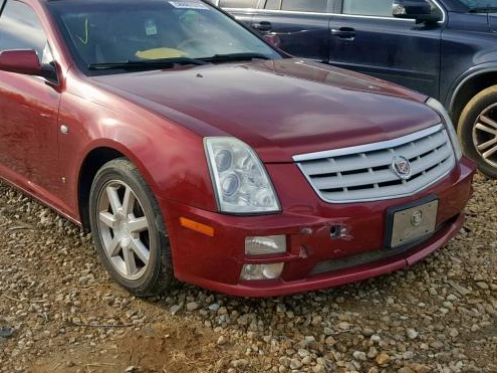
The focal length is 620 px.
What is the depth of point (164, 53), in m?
3.88
